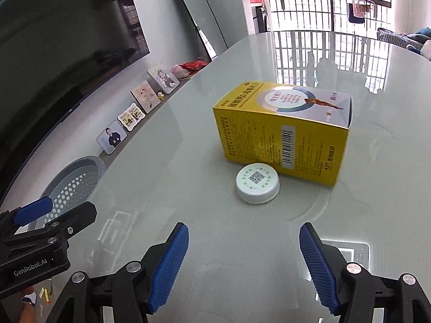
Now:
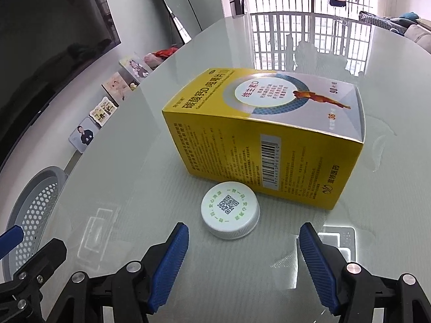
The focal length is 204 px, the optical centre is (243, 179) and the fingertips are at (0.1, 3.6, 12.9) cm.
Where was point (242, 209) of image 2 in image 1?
[266, 181]
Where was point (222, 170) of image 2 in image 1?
[253, 154]
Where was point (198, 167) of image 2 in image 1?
[234, 153]
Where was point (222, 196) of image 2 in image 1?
[252, 172]
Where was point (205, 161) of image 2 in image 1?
[240, 147]
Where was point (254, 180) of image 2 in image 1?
[276, 161]
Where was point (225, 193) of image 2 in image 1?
[254, 170]
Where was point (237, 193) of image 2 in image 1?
[264, 170]
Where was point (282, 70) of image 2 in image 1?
[303, 85]
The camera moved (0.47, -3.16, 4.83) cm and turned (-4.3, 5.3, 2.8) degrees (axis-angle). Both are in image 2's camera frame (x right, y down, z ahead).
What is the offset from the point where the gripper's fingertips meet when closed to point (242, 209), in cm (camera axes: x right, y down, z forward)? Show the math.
Same point in image 1: (266, 181)
Lens distortion: small
Without the rotation = (266, 181) rotated by (4.3, -5.3, -2.8) degrees = (247, 165)
Disparity in y = 165 - 209 = -44 px
Pixels from centre = 165 - 179 = -14 px
Depth = (focal length × move down - pixels from centre × move ahead) / disparity = (204 × (-3.16) - (-14) × 4.83) / (-44) = (-644.64 - (-67.62)) / (-44) = -577.02 / (-44) = 13.1 cm
Right of the camera = (x - centre x) × depth / focal length = (242 - 243) × 13.1 / 204 = -0.1 cm
Down from the camera = (y - centre y) × depth / focal length = (209 - 179) × 13.1 / 204 = 1.9 cm
From the fingertips = (right, down, depth) - fingertips = (-0.1, 1.9, 13.1) - (0.1, 3.6, 12.9) = (-0.2, -1.7, 0.2) cm
Between the fingers? maybe
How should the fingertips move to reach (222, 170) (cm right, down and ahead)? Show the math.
Same point in image 1: (253, 154)
Lens distortion: small
Without the rotation = (253, 154) rotated by (4.3, -5.3, -2.8) degrees = (232, 138)
Disparity in y = 138 - 170 = -32 px
Pixels from centre = 138 - 179 = -41 px
Depth = (focal length × move down - pixels from centre × move ahead) / disparity = (204 × (-3.16) - (-41) × 4.83) / (-32) = (-644.64 - (-198.03)) / (-32) = -446.61 / (-32) = 14.0 cm
Right of the camera = (x - centre x) × depth / focal length = (222 - 243) × 14.0 / 204 = -1.4 cm
Down from the camera = (y - centre y) × depth / focal length = (170 - 179) × 14.0 / 204 = -0.6 cm
From the fingertips = (right, down, depth) - fingertips = (-1.4, -0.6, 14.0) - (0.1, 3.6, 12.9) = (-1.5, -4.2, 1.1) cm
Between the fingers? no
